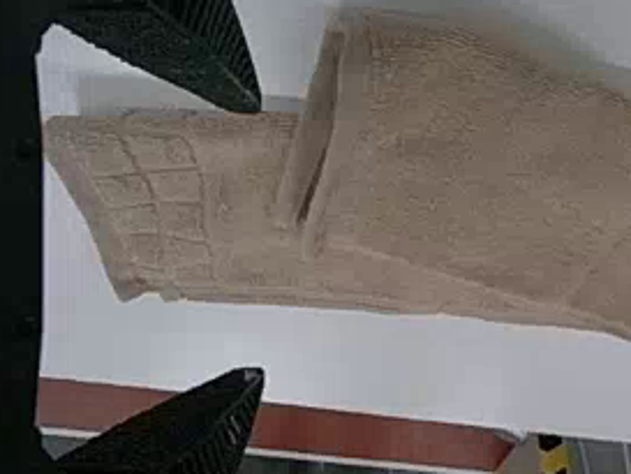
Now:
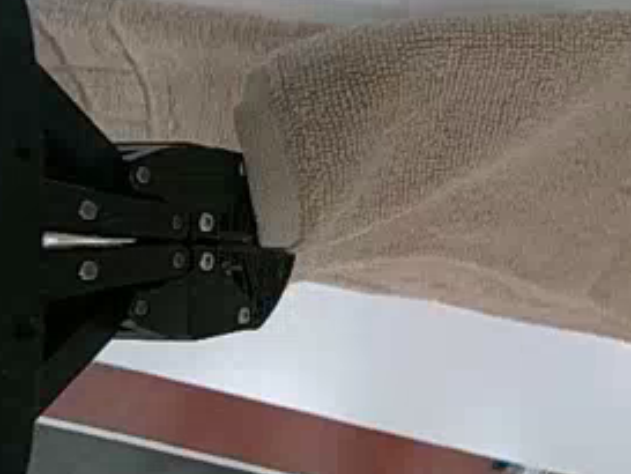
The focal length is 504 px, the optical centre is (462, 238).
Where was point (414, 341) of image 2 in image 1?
[425, 344]
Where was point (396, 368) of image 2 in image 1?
[409, 367]
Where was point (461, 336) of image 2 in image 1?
[464, 338]
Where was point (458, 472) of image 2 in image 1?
[446, 431]
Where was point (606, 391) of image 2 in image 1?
[584, 367]
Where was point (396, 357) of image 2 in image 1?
[409, 358]
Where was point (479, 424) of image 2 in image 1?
[481, 402]
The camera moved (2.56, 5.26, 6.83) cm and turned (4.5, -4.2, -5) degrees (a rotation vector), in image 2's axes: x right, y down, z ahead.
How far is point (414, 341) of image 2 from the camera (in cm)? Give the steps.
Same point in image 1: (425, 344)
Lens distortion: small
With the camera's turn undone = (425, 344) rotated by (-4.5, 4.2, 5) degrees = (451, 384)
Parallax in y = 384 − 341 = 43 px
Pixels from centre = 384 − 238 = 146 px
Depth = (focal length × move down − pixels from centre × move ahead) ÷ parallax = (504 × 5.26 − 146 × 6.83) ÷ 43 = (2651.04 − 997.18) ÷ 43 = 1653.86 ÷ 43 = 38.5 cm
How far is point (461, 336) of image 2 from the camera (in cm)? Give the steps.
Same point in image 1: (464, 338)
Lens distortion: small
With the camera's turn undone = (464, 338) rotated by (-4.5, 4.2, 5) degrees = (491, 382)
Parallax in y = 382 − 336 = 46 px
Pixels from centre = 382 − 238 = 144 px
Depth = (focal length × move down − pixels from centre × move ahead) ÷ parallax = (504 × 5.26 − 144 × 6.83) ÷ 46 = (2651.04 − 983.52) ÷ 46 = 1667.52 ÷ 46 = 36.3 cm
